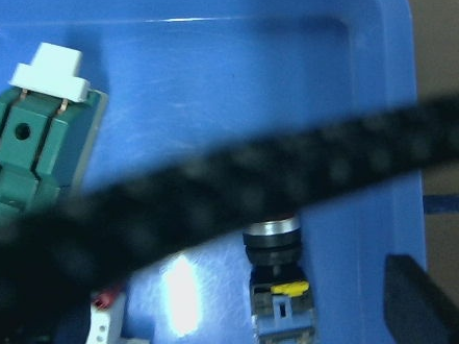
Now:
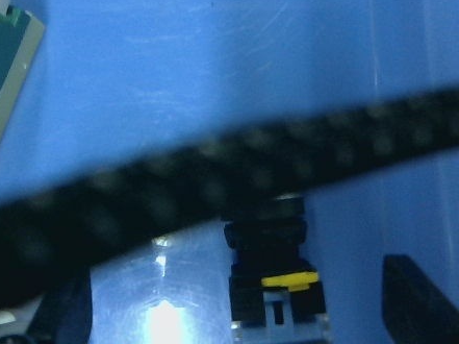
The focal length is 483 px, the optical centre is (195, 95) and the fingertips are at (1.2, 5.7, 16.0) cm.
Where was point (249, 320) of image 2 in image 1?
[263, 314]
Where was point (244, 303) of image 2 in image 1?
[259, 303]
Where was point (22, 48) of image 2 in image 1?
[95, 117]
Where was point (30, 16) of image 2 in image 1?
[100, 93]
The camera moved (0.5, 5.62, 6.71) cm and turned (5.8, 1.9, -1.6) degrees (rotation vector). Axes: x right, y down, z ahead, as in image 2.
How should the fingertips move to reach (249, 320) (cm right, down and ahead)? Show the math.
In image 1: (263, 314)
Lens distortion: small
Corrected for the turn = (263, 314) rotated by (-5.8, -1.9, 1.6) degrees = (243, 377)
Disparity in y = 377 − 320 = 57 px
Pixels from centre = 377 − 95 = 282 px
Depth = (focal length × move down − pixels from centre × move ahead) ÷ disparity = (483 × 5.62 − 282 × 6.71) ÷ 57 = (2714.46 − 1892.22) ÷ 57 = 822.24 ÷ 57 = 14.4 cm
Right of the camera = (x − centre x) × depth ÷ focal length = (249 − 195) × 14.4 ÷ 483 = 1.6 cm
Down from the camera = (y − centre y) × depth ÷ focal length = (320 − 95) × 14.4 ÷ 483 = 6.7 cm
From the fingertips = (right, down, depth) − fingertips = (1.6, 6.7, 14.4) − (1.2, 5.7, 16.0) = (0.4, 1.0, -1.6) cm
If I closed now, would that point be between the fingertips? yes
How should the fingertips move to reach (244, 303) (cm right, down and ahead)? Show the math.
In image 1: (259, 303)
Lens distortion: small
Corrected for the turn = (259, 303) rotated by (-5.8, -1.9, 1.6) degrees = (239, 364)
Disparity in y = 364 − 303 = 61 px
Pixels from centre = 364 − 95 = 269 px
Depth = (focal length × move down − pixels from centre × move ahead) ÷ disparity = (483 × 5.62 − 269 × 6.71) ÷ 61 = (2714.46 − 1804.99) ÷ 61 = 909.47 ÷ 61 = 14.9 cm
Right of the camera = (x − centre x) × depth ÷ focal length = (244 − 195) × 14.9 ÷ 483 = 1.5 cm
Down from the camera = (y − centre y) × depth ÷ focal length = (303 − 95) × 14.9 ÷ 483 = 6.4 cm
From the fingertips = (right, down, depth) − fingertips = (1.5, 6.4, 14.9) − (1.2, 5.7, 16.0) = (0.3, 0.7, -1.1) cm
If I closed now, would that point be between the fingertips? yes
